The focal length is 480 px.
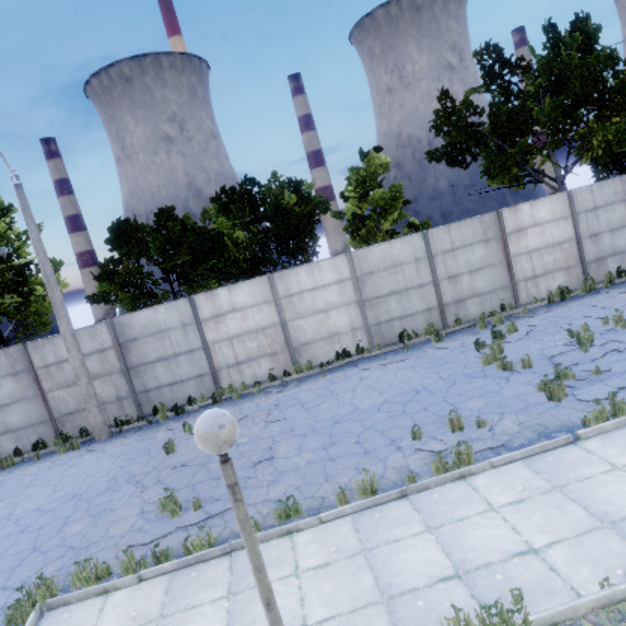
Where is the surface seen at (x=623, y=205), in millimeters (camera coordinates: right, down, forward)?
(11785, -4084, 18622)

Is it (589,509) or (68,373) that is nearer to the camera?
(589,509)

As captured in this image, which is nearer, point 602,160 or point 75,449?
point 75,449

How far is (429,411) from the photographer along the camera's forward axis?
1119cm

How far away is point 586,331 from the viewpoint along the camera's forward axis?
13525 mm

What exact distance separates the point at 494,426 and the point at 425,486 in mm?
2425

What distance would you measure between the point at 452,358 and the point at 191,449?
7903 mm

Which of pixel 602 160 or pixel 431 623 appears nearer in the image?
pixel 431 623

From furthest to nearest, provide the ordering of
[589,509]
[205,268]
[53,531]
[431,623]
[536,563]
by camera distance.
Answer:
[205,268], [53,531], [589,509], [536,563], [431,623]

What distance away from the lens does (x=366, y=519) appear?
7.71 metres

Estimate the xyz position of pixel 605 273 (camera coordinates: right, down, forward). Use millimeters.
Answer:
(11222, -1526, 18839)

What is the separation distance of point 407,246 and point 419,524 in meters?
11.8

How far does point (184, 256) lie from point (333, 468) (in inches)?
499

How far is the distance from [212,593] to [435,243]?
1391 cm

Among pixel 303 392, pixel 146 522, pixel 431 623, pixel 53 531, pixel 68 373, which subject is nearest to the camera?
pixel 431 623

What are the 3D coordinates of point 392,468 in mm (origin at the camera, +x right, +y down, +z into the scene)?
(1462, 2915, 9083)

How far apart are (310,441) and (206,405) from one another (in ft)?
20.9

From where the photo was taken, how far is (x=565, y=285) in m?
18.7

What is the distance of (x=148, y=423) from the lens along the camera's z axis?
16153 millimetres

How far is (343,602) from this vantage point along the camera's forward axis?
6121 millimetres

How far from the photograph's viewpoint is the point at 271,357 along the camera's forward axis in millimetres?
17483

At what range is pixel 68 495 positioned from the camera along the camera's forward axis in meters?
11.9

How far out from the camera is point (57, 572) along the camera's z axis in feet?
28.0
